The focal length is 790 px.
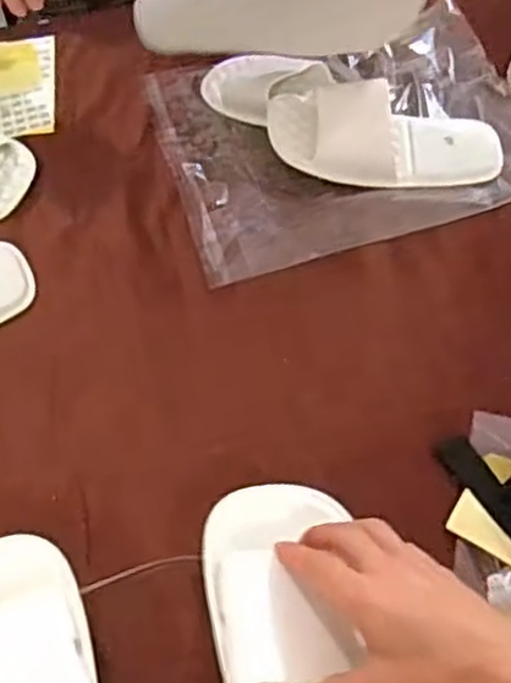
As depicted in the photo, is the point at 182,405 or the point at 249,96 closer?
the point at 182,405

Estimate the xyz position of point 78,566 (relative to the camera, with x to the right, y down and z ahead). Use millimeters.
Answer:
(-131, 164, 596)

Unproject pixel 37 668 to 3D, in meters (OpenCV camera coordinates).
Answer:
(-0.134, 0.198, 0.498)

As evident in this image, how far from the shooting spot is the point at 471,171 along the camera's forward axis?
770mm

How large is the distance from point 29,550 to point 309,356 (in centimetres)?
27.2

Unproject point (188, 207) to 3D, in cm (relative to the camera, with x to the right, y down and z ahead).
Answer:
(-6.4, -12.8, 74.2)

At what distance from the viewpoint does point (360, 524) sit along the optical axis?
20.00 inches

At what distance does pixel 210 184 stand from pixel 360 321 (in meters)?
0.199

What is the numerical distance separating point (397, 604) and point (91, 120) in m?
0.581

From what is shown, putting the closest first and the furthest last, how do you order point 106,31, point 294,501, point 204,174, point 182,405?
point 294,501 < point 182,405 < point 204,174 < point 106,31

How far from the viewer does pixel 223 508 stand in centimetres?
58.5

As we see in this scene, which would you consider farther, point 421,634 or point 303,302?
point 303,302

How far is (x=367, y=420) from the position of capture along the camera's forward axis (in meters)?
0.650

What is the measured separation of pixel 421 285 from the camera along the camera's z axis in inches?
28.30

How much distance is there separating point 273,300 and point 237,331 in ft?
0.139

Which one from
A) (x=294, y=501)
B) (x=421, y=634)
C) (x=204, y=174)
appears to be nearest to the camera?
(x=421, y=634)

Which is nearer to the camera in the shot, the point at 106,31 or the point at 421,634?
the point at 421,634

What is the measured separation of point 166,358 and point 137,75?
354 mm

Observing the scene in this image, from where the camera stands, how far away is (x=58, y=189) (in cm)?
77.3

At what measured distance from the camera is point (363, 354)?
67.7 cm

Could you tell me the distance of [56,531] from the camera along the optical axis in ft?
1.983

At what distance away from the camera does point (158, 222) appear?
0.744 meters

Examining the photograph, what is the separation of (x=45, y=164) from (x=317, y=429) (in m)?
0.389
